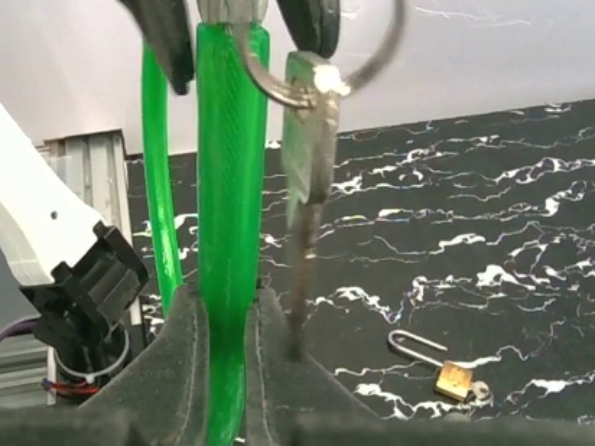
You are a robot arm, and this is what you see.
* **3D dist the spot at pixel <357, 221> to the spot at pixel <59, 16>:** 39 centimeters
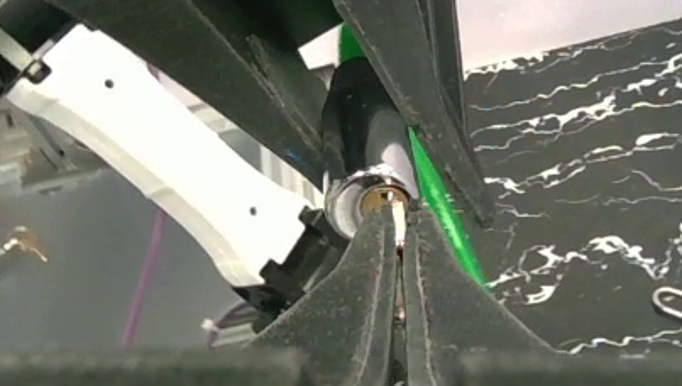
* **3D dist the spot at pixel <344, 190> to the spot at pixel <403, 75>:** 3 centimeters
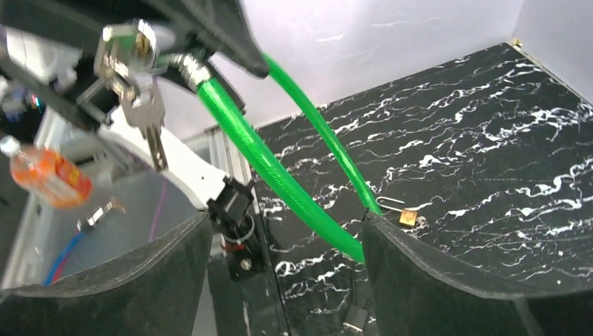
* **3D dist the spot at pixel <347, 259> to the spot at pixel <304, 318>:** 12 centimeters
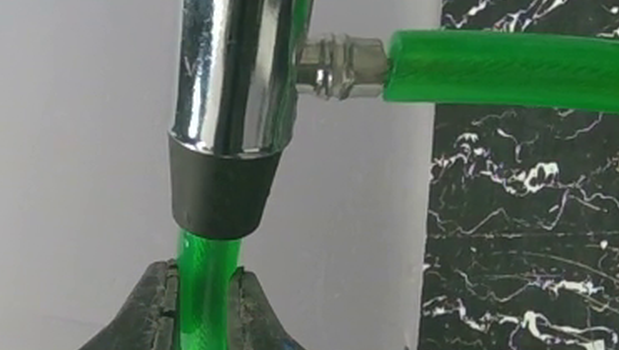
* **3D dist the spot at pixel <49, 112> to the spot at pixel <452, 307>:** 45 centimeters
